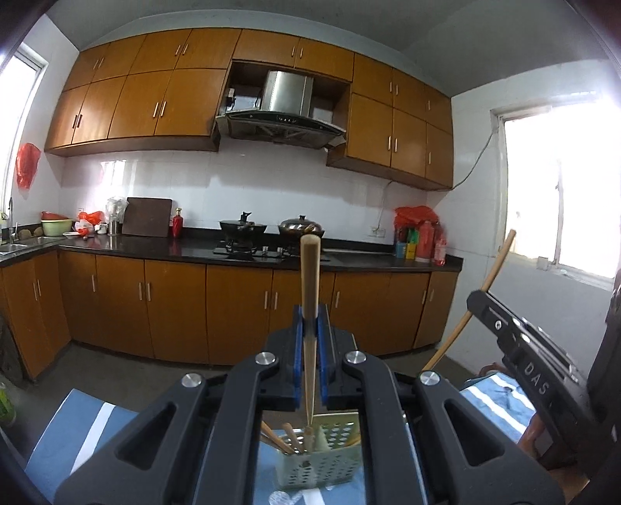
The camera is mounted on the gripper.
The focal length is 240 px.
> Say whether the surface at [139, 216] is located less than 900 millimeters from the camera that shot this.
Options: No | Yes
No
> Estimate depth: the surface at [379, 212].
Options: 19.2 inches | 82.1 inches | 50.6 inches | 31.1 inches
82.1 inches
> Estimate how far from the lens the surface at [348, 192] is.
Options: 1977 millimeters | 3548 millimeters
1977 millimeters
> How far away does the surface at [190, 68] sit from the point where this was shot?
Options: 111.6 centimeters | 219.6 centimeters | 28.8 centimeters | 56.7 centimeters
111.6 centimeters
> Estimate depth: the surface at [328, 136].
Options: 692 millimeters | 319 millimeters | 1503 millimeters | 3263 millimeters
1503 millimeters
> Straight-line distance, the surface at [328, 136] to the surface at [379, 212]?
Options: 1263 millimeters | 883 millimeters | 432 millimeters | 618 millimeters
883 millimeters
